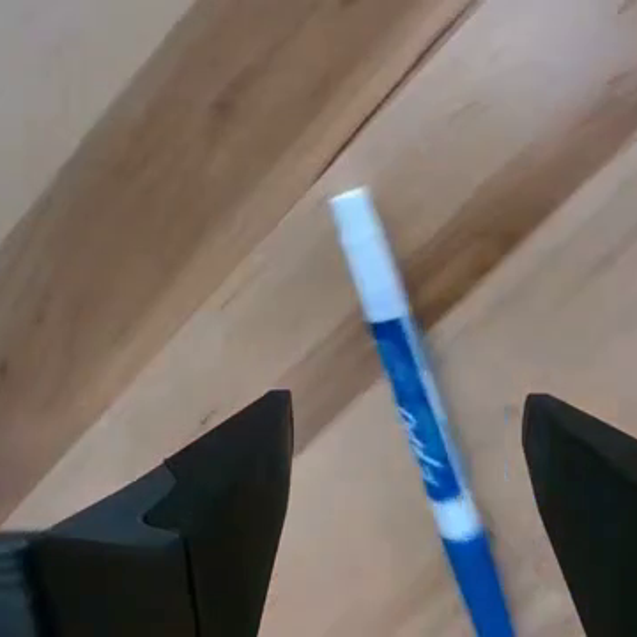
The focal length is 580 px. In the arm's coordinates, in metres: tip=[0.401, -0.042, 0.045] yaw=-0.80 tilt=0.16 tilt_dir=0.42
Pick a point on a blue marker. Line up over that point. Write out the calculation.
Blue marker: pixel (407, 399)
Spot straight below the gripper: (402, 379)
Gap right in the picture: about 0.001 m
Gap up in the picture: about -0.005 m
Picture right, in the arm's axes = (cos(yaw), sin(yaw)) = (cos(-0.80), sin(-0.80)) = (0.697, -0.717)
Picture up, in the arm's axes = (-sin(yaw), cos(yaw)) = (0.717, 0.697)
Move = gap right * picture right + gap up * picture up = 0.001 * (0.697, -0.717) + (-0.005) * (0.717, 0.697) = (-0.003, -0.004) m
Target = tip + move = (0.401, -0.042) + (-0.003, -0.004) = (0.398, -0.046) m
Distance to move = sqrt((-0.003)^2 + (-0.004)^2) = 0.005 m
Lined up before moving (within 0.02 m)? 0.005 < 0.02, so yes
